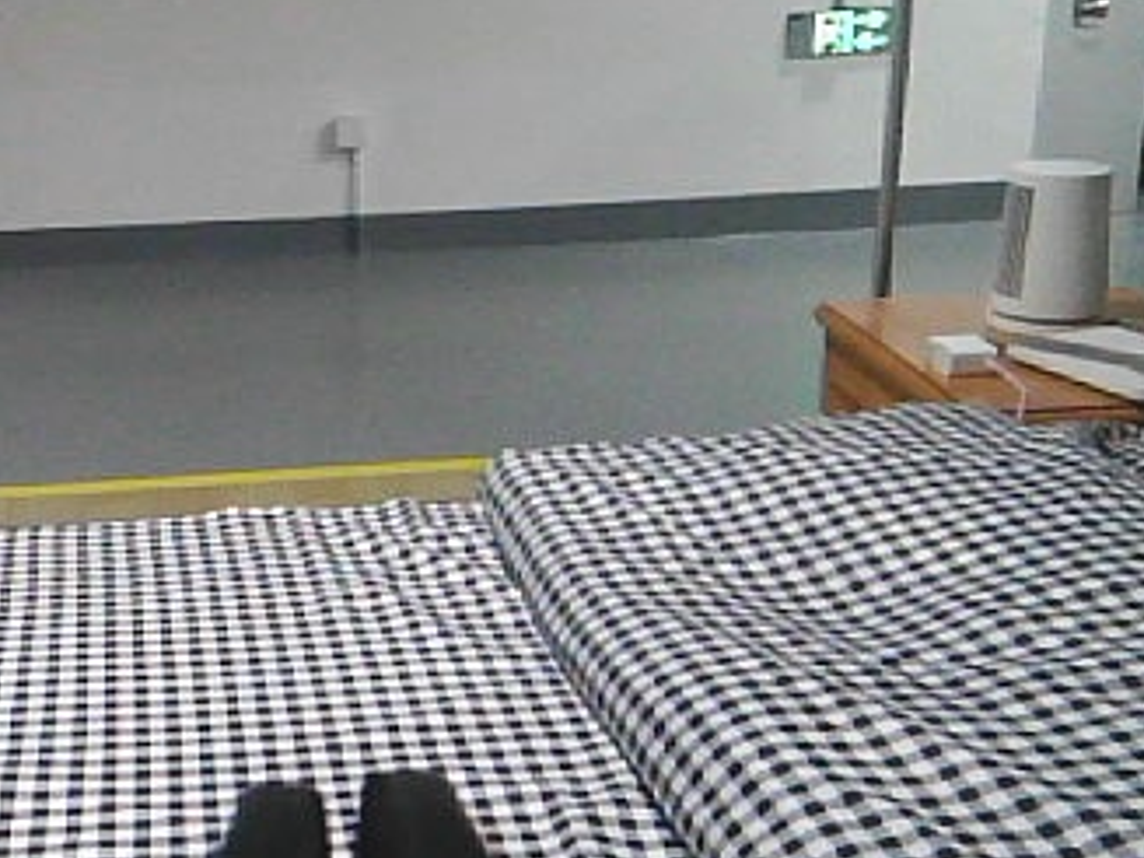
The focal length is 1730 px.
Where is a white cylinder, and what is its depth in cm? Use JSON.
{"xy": [1054, 267], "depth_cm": 197.0}
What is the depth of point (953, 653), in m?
1.076
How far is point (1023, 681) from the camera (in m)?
1.023
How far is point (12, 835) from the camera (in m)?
1.033
